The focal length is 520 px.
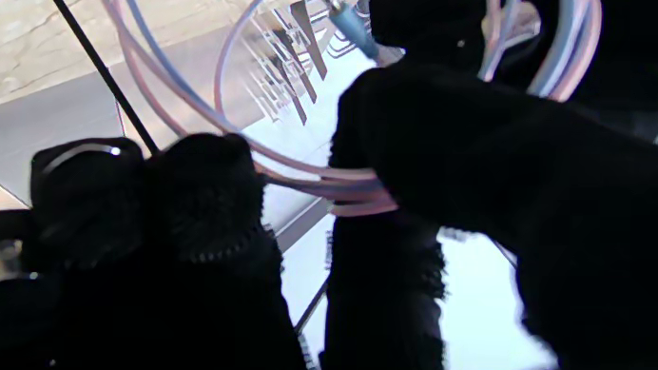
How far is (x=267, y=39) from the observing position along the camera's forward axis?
0.870m

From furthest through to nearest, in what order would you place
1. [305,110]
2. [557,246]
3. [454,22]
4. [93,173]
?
[305,110] > [454,22] > [93,173] > [557,246]

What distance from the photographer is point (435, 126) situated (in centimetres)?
8.2

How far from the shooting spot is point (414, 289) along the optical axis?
120 mm

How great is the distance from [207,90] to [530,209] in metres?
0.661

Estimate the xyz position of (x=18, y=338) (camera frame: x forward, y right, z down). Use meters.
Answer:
(0.086, -0.055, 0.027)

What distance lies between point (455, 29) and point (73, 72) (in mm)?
411

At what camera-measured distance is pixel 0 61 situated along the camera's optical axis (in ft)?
1.134

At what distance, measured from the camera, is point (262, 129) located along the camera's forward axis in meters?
0.757

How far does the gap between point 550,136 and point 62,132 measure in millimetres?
530

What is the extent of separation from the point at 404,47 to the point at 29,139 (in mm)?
442

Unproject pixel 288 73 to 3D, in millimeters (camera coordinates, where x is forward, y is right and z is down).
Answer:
(874, -70, -190)

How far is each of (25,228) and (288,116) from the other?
2.429 ft

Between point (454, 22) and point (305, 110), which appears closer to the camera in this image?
point (454, 22)

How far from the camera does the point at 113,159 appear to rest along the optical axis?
0.301 feet

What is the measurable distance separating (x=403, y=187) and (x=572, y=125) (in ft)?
0.081

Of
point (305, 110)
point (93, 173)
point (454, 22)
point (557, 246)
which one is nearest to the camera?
point (557, 246)

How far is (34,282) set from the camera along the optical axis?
0.086 meters

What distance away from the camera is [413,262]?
121mm

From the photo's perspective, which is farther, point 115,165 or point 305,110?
point 305,110

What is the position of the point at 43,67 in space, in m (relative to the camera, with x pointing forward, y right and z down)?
(0.401, -0.243, -0.099)

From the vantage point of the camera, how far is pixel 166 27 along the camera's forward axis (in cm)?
50.0
